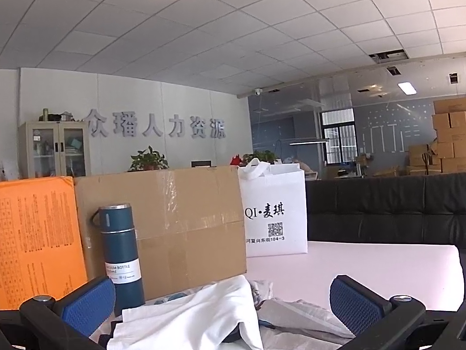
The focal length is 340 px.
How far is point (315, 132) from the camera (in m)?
6.441
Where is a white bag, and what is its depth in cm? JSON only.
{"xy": [272, 190], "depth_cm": 94.0}
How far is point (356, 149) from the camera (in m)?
6.303
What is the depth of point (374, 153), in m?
6.212
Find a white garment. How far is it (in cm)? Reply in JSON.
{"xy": [180, 334], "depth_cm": 43.6}
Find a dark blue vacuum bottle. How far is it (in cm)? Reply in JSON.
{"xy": [115, 218], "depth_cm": 58.5}
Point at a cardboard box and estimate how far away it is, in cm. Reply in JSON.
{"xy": [187, 214], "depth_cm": 76.7}
